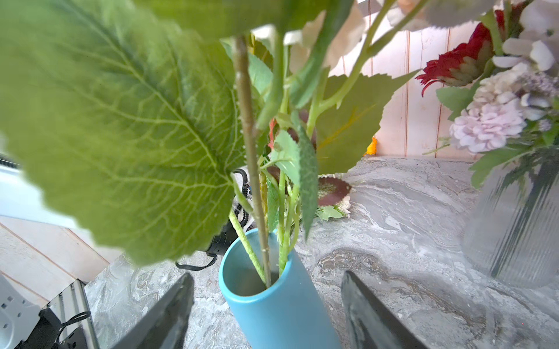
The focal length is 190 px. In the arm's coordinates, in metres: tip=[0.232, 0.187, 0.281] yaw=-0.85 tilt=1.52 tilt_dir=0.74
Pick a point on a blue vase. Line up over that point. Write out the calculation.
Blue vase: pixel (281, 308)
Where the gripper would land: (263, 282)
Offset right in the picture: about -0.011 m (measured in the arm's xy plane; from this camera angle, the point appears right of the landing spot)
Offset up in the picture: about 0.023 m (measured in the arm's xy plane; from this camera angle, the point appears below the landing spot)
Picture right, in the arm's axes = (cos(yaw), sin(yaw)) = (cos(-0.85), sin(-0.85)) = (0.660, -0.751)
Picture up, in the arm's axes = (-sin(yaw), cos(yaw)) = (0.751, 0.660)
Move = offset right * picture right + offset up * picture up = -0.011 * (0.660, -0.751) + 0.023 * (0.751, 0.660) = (0.010, 0.023) m
Target = tip + move = (0.232, 0.187) + (0.010, 0.023) = (0.242, 0.210) m
Length of the move = sqrt(0.010^2 + 0.023^2) = 0.025 m
Already lined up (within 0.02 m)? 0.025 >= 0.02, so no
